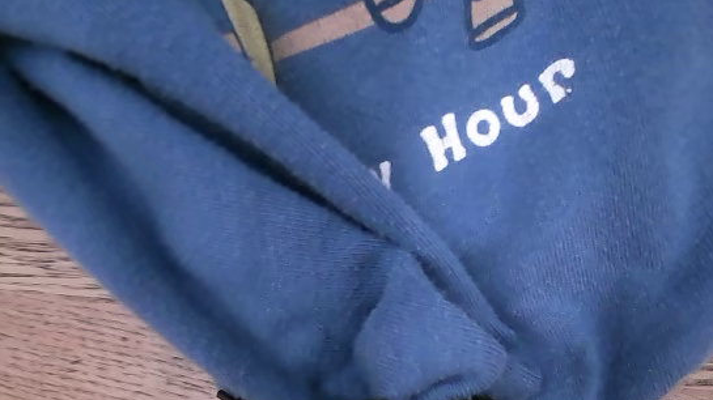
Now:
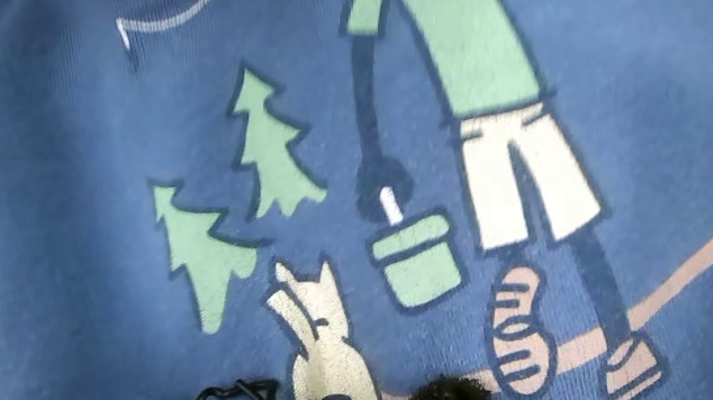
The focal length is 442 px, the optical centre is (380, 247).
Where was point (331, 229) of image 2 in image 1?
out of view
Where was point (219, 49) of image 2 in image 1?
out of view
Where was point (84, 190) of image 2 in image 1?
out of view
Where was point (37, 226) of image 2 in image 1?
out of view
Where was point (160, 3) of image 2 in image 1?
out of view
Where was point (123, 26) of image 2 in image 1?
out of view
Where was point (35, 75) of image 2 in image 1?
out of view
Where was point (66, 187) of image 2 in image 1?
out of view
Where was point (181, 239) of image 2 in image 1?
out of view
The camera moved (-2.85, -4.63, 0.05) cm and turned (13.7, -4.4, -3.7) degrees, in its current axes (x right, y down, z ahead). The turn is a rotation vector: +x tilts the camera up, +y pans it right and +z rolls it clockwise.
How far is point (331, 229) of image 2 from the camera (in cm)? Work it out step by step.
In image 1: out of view, so can't triangulate
Depth ≈ 10.1 cm
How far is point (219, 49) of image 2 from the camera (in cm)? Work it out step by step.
In image 1: out of view, so can't triangulate
Depth ≈ 11.0 cm
